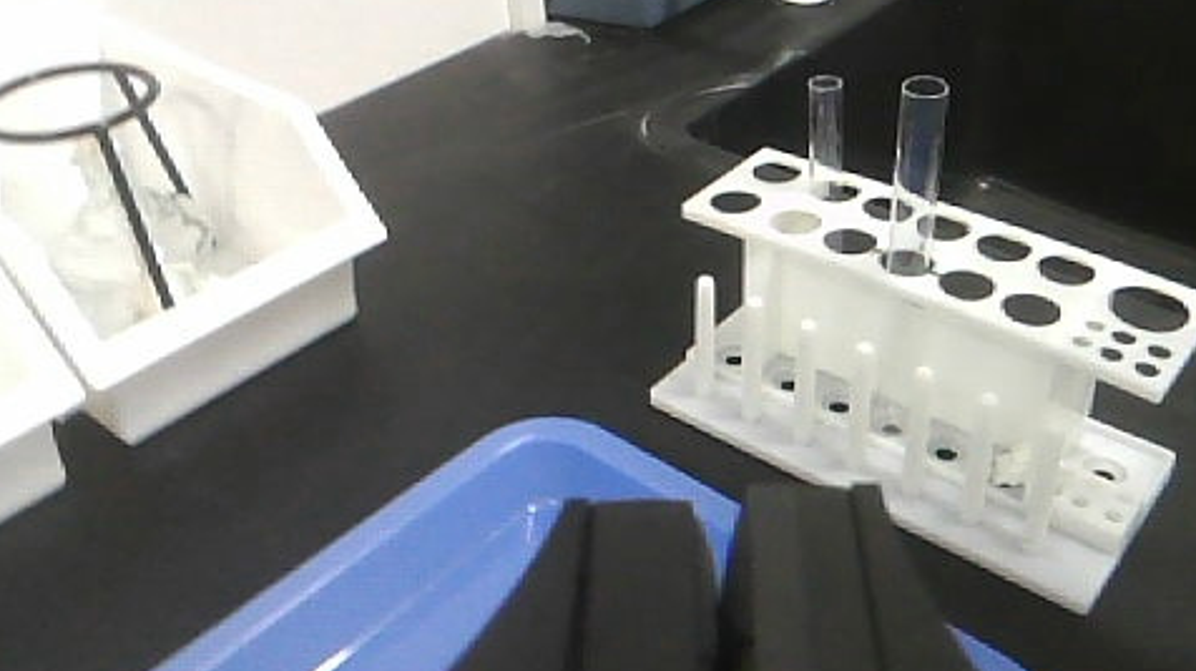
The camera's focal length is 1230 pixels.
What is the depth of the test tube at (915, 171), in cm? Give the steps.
Real size ≈ 8.4 cm
Opposite edges: (905, 275), (926, 75)
Size in pixels = √((926 − 905)² + (275 − 75)²) = 201 px
Depth = focal length × real size ÷ size in pixels = 1230 × 8.4 ÷ 201 = 51.4 cm
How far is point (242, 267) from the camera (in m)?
0.683
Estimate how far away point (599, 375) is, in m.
0.613
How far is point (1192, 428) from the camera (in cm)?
57.6
